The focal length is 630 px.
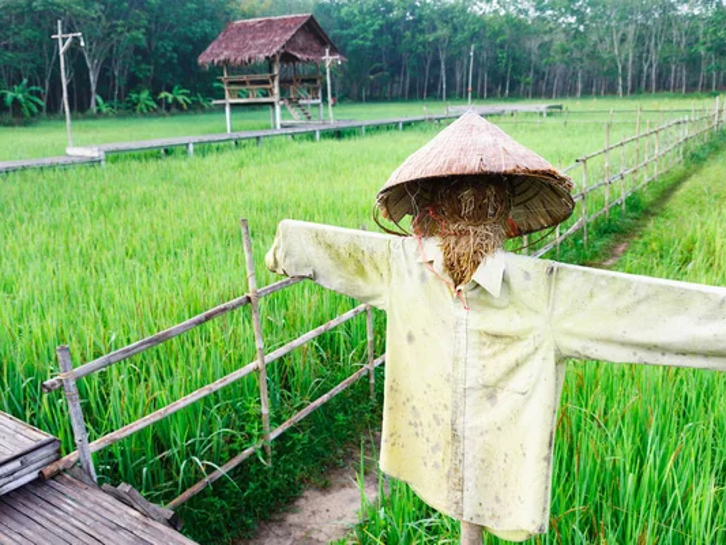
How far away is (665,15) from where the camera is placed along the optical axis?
36.4m

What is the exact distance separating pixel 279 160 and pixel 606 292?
392 inches

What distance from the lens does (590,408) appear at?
250 centimetres

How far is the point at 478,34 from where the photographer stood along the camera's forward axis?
37901 mm

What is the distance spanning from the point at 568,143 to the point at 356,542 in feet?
37.2

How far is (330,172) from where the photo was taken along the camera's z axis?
29.7 ft

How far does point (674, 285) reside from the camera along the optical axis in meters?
1.20

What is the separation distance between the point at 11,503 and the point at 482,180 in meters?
1.72

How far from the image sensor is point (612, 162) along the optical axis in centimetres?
974

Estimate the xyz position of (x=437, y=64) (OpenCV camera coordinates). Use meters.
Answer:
(4.84, -13.44, 40.59)

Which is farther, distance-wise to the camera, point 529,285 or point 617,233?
point 617,233

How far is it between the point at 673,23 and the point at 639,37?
6.26ft

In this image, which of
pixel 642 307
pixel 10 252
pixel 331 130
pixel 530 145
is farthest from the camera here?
pixel 331 130

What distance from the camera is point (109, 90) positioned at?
95.0 feet

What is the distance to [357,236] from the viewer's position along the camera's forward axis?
5.33 feet

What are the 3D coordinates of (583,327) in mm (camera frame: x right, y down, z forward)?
(468, 117, 1337)

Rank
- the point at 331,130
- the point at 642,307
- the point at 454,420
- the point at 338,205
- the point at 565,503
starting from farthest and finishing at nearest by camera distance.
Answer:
the point at 331,130, the point at 338,205, the point at 565,503, the point at 454,420, the point at 642,307

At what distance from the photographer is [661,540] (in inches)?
70.0

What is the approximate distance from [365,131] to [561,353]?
16.9 m

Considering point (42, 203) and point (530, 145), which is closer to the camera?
point (42, 203)

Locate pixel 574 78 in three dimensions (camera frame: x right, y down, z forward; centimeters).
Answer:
(1318, -1212, 3932)

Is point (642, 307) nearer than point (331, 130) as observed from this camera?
Yes

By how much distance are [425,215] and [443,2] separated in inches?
1670
